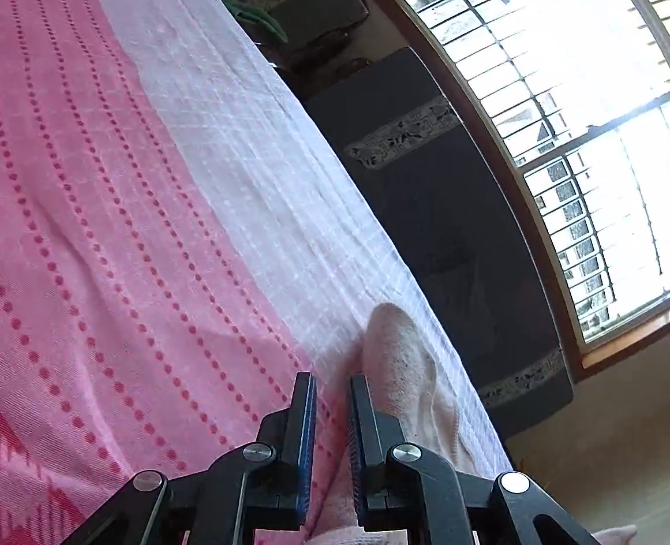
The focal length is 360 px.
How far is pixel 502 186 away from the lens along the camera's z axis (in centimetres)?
124.9

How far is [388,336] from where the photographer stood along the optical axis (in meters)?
0.241

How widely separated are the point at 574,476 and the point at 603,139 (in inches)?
70.30

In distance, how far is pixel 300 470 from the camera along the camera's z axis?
0.239 feet

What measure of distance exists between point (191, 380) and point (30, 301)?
0.229 ft

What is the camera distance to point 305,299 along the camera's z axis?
0.224 metres

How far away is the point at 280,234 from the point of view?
23.4cm

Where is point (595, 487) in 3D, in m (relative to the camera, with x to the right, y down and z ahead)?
(1.432, 1.139, 1.270)

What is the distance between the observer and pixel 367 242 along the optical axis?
1.231 ft

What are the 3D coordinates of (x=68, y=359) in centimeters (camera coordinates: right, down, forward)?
(-8.5, 2.7, 8.8)

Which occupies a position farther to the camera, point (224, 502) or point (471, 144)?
point (471, 144)

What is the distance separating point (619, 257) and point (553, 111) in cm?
79.7

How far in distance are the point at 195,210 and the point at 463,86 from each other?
54.03 inches

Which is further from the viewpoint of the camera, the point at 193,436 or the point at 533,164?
the point at 533,164

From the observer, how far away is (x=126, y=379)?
104mm

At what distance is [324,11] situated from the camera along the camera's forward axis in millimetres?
1039

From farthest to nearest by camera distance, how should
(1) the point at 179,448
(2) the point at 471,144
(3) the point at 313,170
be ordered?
(2) the point at 471,144 → (3) the point at 313,170 → (1) the point at 179,448
